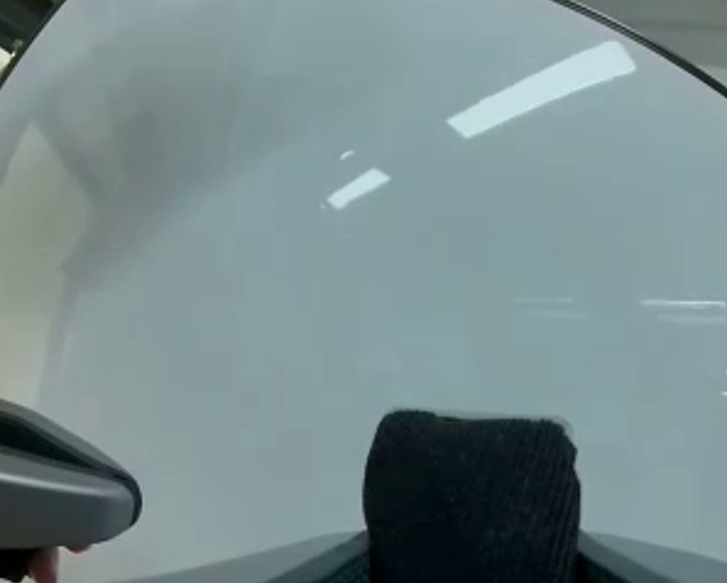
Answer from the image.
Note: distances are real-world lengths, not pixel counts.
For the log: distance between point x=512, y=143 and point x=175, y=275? about 31.7 centimeters
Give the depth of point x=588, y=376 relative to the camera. about 26.9 centimeters
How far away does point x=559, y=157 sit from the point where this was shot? about 31.7 centimeters
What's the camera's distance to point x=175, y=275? about 31.3 centimeters
